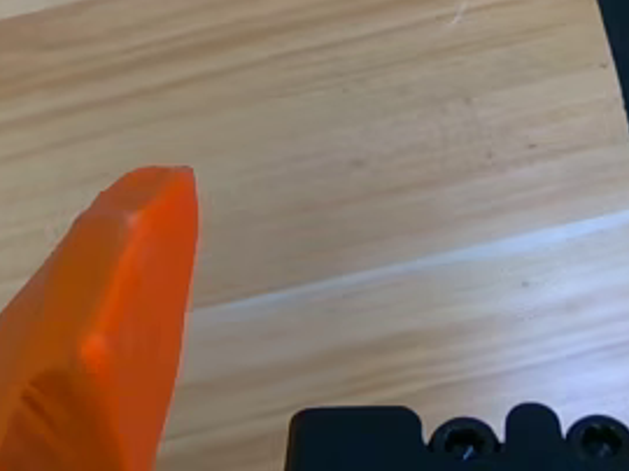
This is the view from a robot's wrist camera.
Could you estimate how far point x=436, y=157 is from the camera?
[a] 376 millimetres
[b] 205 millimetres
a
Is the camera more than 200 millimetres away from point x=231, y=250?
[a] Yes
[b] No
a
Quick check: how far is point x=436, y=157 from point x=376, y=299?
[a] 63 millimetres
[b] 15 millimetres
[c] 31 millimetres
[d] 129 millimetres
a
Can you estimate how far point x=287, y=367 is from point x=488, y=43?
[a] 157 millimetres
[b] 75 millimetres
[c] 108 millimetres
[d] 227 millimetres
a
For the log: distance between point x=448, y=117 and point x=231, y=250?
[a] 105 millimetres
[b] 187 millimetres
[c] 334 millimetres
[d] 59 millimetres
a
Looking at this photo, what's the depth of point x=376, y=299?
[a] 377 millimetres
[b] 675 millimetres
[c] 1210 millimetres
a
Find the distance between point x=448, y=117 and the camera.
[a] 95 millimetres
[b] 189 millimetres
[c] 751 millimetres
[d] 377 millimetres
d
